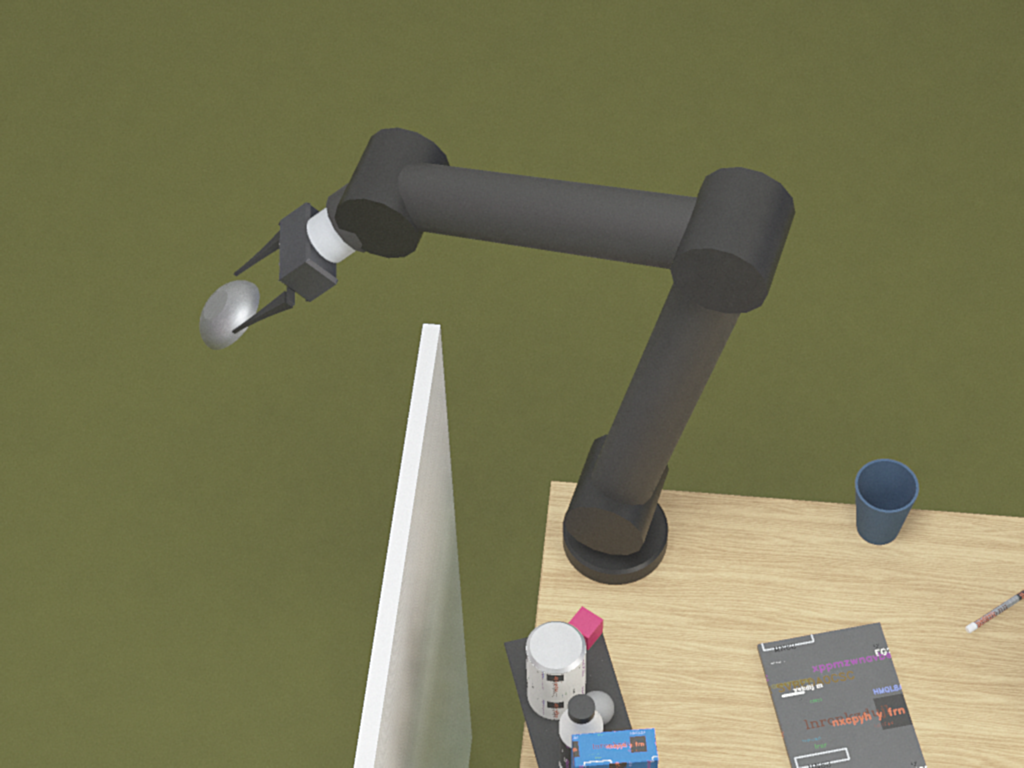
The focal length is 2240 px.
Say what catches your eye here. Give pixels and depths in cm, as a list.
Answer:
- can (554, 667): 245.9 cm
- cup (883, 499): 287.8 cm

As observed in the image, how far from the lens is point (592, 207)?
2377 millimetres

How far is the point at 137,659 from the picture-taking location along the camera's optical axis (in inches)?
146.15

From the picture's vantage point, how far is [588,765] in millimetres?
2340

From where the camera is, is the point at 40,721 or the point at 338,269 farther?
the point at 338,269

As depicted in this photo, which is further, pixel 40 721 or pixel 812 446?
pixel 812 446

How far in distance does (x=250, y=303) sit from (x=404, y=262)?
1.485 meters

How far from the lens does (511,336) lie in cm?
407.4

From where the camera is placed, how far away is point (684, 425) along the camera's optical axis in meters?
2.593

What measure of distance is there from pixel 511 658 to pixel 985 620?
0.622 metres

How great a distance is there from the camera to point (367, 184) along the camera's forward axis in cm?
254.5

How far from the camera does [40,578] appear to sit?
380.4 centimetres

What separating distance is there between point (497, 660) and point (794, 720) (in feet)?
3.438

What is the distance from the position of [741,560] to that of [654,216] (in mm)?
680

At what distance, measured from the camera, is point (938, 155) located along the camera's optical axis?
4.298 meters

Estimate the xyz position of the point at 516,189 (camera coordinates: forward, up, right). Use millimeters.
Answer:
(2447, 213, 5)

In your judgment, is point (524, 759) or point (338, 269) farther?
point (338, 269)

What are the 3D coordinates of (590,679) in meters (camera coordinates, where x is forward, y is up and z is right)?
(2.586, -0.341, 0.091)
